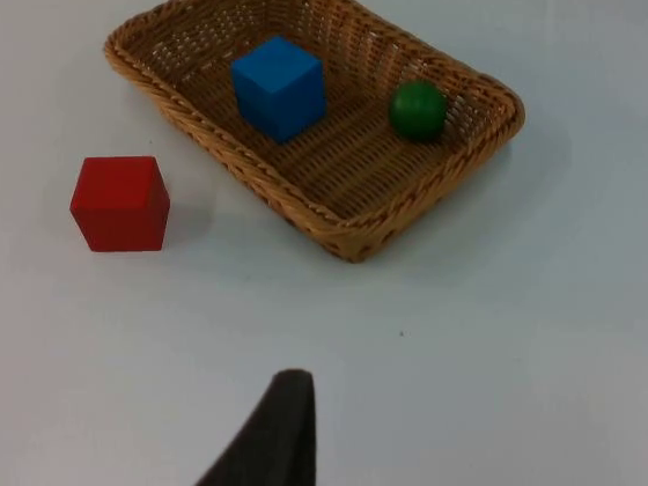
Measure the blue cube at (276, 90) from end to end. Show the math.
Real size ~ 7.5 cm
Edge pixels: (241, 113), (321, 63)
Apparent size = sqrt((321 - 241)**2 + (113 - 63)**2) = 94 px
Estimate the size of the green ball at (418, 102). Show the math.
Real size ~ 4.3 cm
Edge pixels: (418, 81), (418, 140)
Apparent size = 140 - 81 = 59 px
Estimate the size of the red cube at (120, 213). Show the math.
Real size ~ 6.4 cm
Edge pixels: (119, 158), (121, 250)
Apparent size = sqrt((121 - 119)**2 + (250 - 158)**2) = 92 px
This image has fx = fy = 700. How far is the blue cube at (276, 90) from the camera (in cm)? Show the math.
Distance = focal length * real size / apparent size = 700 * 7.5 / 94 = 55.9 cm
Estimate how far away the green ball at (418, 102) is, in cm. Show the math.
Distance = focal length * real size / apparent size = 700 * 4.3 / 59 = 51.0 cm
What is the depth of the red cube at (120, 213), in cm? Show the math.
Distance = focal length * real size / apparent size = 700 * 6.4 / 92 = 48.7 cm
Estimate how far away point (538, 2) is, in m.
0.663
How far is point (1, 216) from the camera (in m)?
0.518
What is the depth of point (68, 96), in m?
0.600
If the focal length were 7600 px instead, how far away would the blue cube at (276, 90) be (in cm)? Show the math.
Distance = focal length * real size / apparent size = 7600 * 7.5 / 94 = 606.4 cm
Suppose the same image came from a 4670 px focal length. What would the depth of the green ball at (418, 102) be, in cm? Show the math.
Distance = focal length * real size / apparent size = 4670 * 4.3 / 59 = 340.4 cm
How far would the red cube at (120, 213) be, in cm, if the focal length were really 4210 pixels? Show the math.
Distance = focal length * real size / apparent size = 4210 * 6.4 / 92 = 292.9 cm
